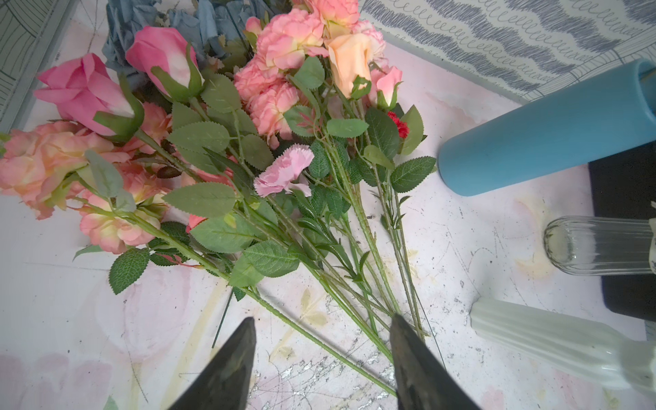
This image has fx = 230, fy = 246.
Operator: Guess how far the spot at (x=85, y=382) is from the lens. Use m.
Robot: Approximately 0.221 m.
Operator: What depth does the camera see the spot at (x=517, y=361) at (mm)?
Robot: Approximately 382 mm.
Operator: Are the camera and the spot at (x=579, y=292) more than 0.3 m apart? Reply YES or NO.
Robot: YES.
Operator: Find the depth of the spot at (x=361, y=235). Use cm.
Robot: Approximately 33.4 cm.
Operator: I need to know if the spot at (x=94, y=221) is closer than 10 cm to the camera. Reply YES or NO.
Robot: NO.
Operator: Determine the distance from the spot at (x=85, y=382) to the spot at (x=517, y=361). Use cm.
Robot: Approximately 58.3 cm.
